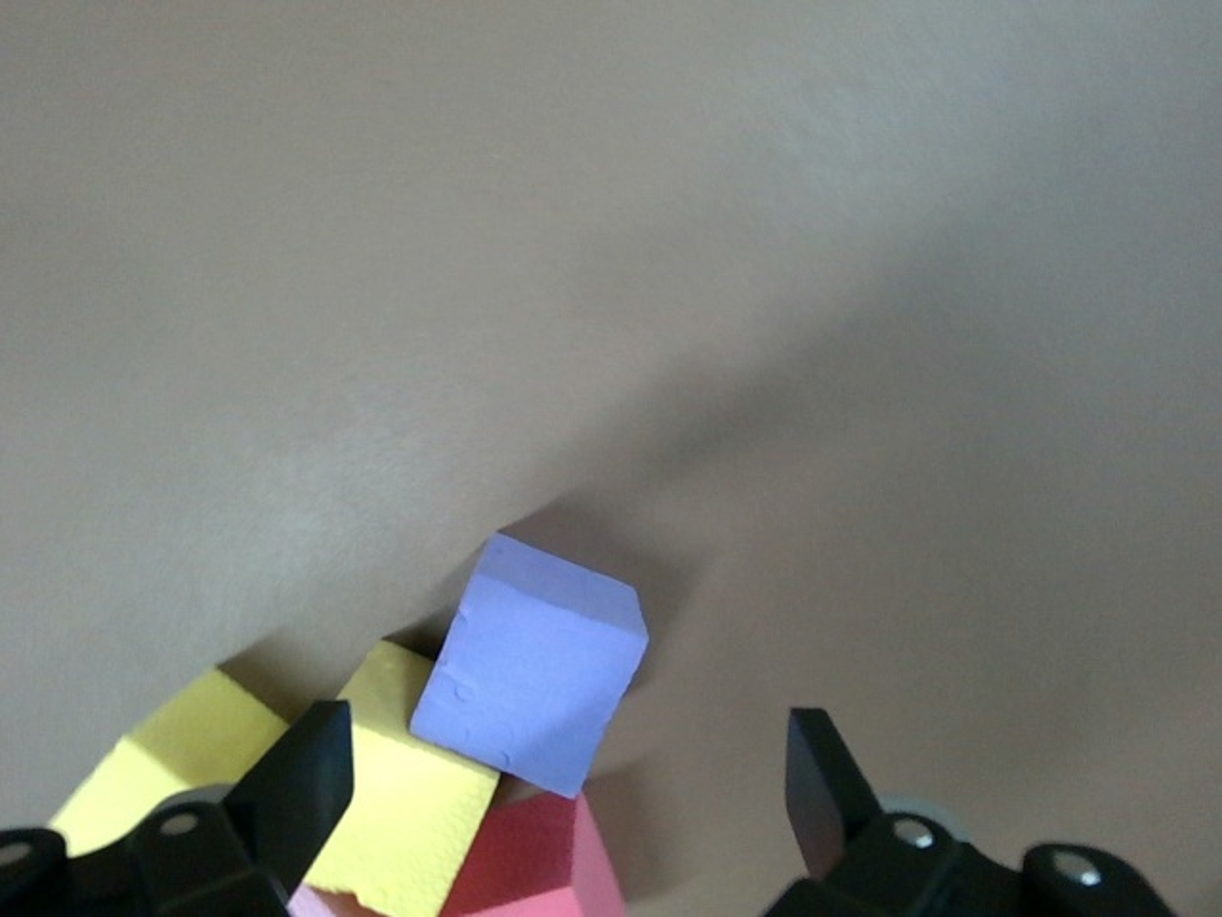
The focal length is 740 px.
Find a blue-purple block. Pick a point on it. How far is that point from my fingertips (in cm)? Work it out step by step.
Where the fingertips would meet: pixel (570, 746), depth ≈ 16.4 cm
Blue-purple block: pixel (545, 644), depth ≈ 23.5 cm
Ahead = object depth − fingertip depth = 23.5 − 16.4 = 7.1 cm
Right of the fingertips ≈ -1.2 cm
Down from the fingertips ≈ -0.6 cm
Distance = √(ahead² + right² + down²) = √(7.1² + (-1.2)² + (-0.6)²) = 7.2 cm
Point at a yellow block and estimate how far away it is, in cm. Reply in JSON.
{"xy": [401, 841], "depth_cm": 23.7}
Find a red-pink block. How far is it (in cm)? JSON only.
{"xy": [537, 860], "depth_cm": 26.3}
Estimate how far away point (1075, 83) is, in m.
0.274
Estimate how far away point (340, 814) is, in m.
0.145
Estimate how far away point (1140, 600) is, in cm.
30.2
